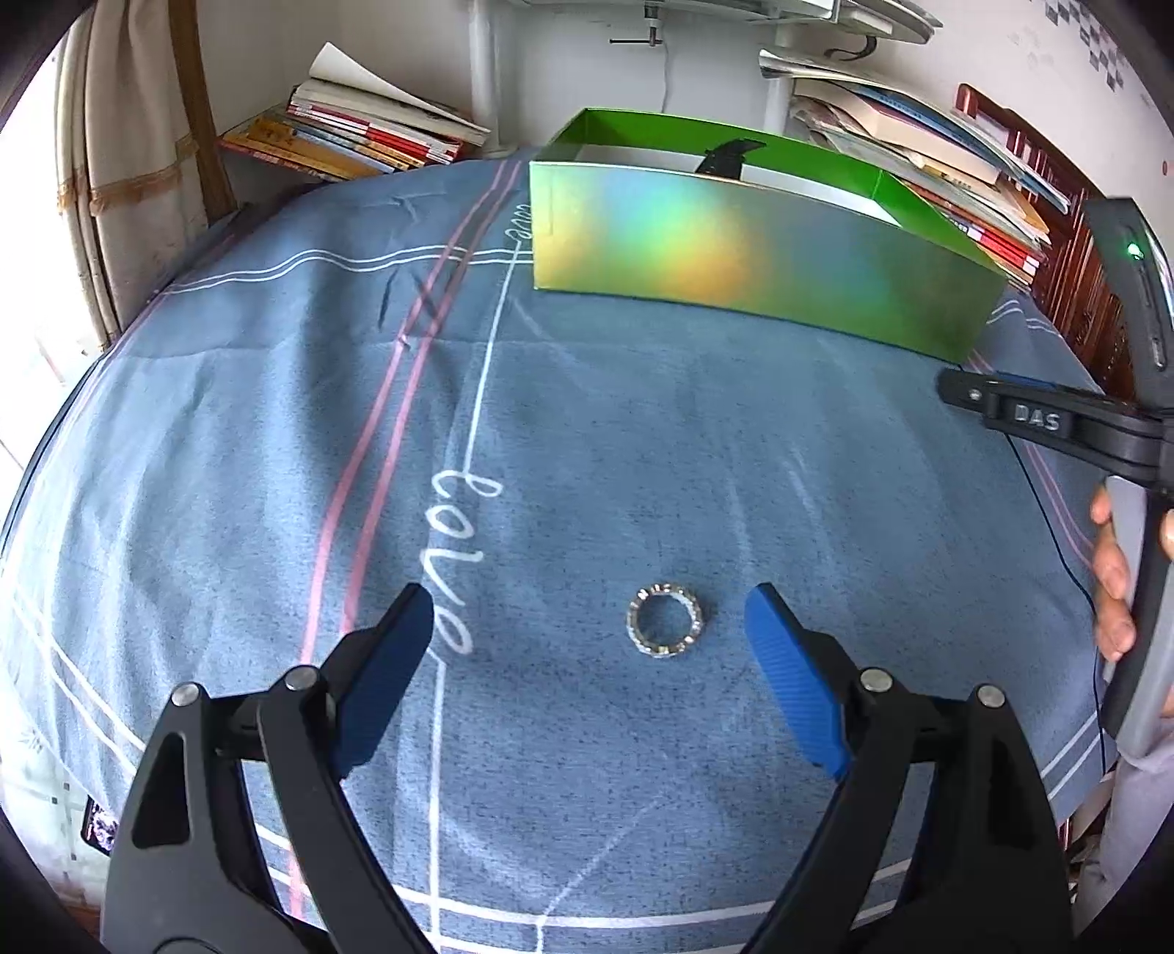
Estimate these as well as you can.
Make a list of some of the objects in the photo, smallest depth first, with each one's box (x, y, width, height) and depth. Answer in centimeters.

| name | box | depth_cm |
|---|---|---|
| silver ring | [626, 583, 78, 75] | 12.5 |
| green box | [530, 109, 475, 254] | 17.5 |
| black plastic object | [695, 139, 71, 42] | 20.9 |
| book | [289, 97, 170, 66] | 35.3 |

